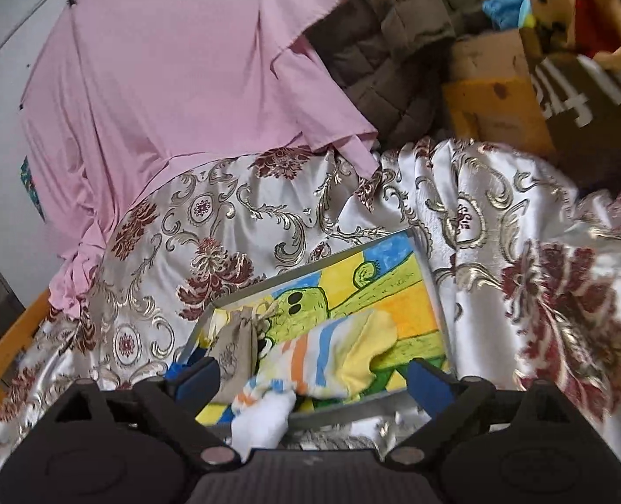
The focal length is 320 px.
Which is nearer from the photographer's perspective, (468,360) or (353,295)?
(468,360)

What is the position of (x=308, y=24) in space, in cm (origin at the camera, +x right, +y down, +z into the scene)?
(-0.6, -46.6, 54.1)

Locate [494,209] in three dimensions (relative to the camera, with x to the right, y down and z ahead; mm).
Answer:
(192, -48, 300)

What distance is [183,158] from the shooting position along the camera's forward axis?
734 mm

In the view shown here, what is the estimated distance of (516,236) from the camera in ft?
0.88

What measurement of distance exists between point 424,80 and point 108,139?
0.94 metres

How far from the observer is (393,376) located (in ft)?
0.87

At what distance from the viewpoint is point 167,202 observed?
0.65m

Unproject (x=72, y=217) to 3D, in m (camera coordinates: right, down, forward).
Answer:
(-0.847, -0.147, 0.925)

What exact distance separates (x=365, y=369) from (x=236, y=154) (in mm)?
594

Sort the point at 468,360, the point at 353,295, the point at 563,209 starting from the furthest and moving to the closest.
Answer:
the point at 353,295
the point at 563,209
the point at 468,360

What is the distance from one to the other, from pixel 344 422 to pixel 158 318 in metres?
0.40

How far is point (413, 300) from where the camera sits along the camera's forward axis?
341mm

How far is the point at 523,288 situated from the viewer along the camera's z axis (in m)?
0.23

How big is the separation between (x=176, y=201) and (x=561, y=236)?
65.6 cm

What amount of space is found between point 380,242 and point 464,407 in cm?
37.1

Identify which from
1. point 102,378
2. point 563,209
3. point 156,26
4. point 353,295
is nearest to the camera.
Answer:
point 563,209

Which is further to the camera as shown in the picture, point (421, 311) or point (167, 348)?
point (167, 348)

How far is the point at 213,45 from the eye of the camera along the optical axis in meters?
0.80

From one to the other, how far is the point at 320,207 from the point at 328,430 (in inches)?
14.79

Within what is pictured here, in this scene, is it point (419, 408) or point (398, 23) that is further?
point (398, 23)

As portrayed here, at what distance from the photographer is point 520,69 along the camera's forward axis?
31.7 centimetres

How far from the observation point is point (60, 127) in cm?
82.3
